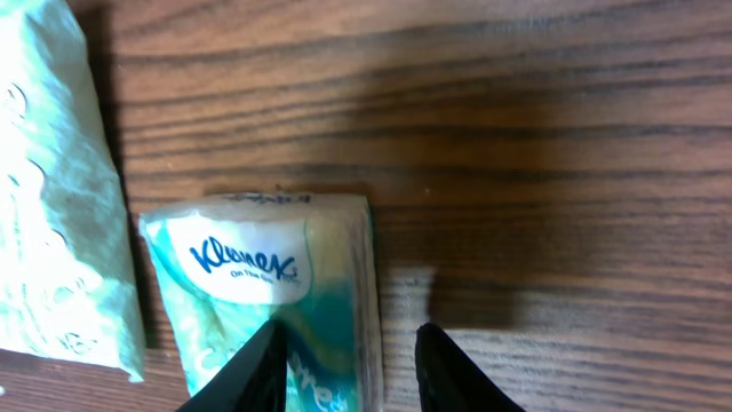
Along the camera's viewing axis, the spot at pixel (496,181) is 3.4 inches out.
In this image, the depth of the teal wipes pack at pixel (57,195) is roughly 3.9 inches.
The depth of the small Kleenex tissue pack at pixel (264,275) is 3.3 inches.
Along the camera's viewing axis, the spot at pixel (708,160) is 3.0 inches out.
The distance between the lens and the spot at pixel (635,379) is 3.6 inches.
